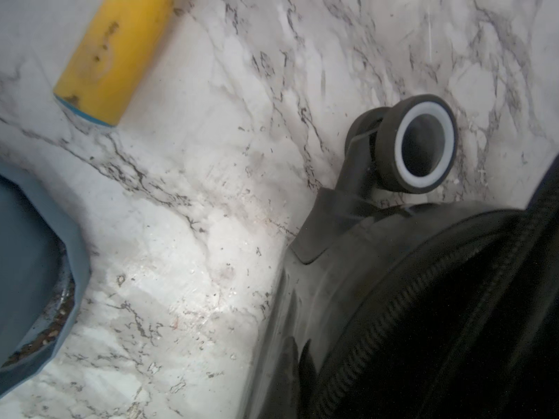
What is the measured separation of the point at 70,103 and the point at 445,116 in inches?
7.31

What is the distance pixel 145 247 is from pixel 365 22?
0.655ft

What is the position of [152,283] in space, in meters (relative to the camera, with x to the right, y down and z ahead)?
(-0.081, 0.045, 0.160)

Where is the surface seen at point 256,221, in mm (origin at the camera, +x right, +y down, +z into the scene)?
(-15, 8, 166)

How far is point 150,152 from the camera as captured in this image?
0.146 metres

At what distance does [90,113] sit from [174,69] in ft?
0.162

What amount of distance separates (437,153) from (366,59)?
0.265 feet

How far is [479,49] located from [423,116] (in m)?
0.118

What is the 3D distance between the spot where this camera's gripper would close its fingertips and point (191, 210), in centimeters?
10.3

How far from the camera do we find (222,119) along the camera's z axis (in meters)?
0.150

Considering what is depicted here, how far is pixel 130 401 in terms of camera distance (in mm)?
172

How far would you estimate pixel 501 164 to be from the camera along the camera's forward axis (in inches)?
7.98

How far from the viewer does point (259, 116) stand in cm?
15.4

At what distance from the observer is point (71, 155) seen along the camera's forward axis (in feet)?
0.457

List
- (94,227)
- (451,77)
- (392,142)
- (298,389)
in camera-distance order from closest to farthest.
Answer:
(298,389) < (392,142) < (94,227) < (451,77)

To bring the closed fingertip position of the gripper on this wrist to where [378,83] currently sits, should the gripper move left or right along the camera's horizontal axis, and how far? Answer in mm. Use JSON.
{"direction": "right", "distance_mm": 63}

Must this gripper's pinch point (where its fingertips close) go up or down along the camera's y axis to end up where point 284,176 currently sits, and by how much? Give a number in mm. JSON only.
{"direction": "up", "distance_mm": 73}

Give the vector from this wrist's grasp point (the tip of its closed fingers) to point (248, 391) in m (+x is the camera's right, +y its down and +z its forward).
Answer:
(-0.033, 0.085, 0.096)

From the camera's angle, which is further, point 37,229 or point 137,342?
point 137,342

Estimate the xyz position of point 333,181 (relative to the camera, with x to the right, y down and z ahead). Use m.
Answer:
(0.041, -0.019, 0.172)

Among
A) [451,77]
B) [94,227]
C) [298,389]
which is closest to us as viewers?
[298,389]

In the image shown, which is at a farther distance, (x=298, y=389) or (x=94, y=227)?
(x=94, y=227)

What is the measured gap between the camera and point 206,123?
149 millimetres

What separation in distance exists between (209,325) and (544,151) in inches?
13.56

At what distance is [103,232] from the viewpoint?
0.489 feet

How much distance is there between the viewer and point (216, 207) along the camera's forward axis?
0.159 metres

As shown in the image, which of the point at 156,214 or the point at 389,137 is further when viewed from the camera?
the point at 156,214
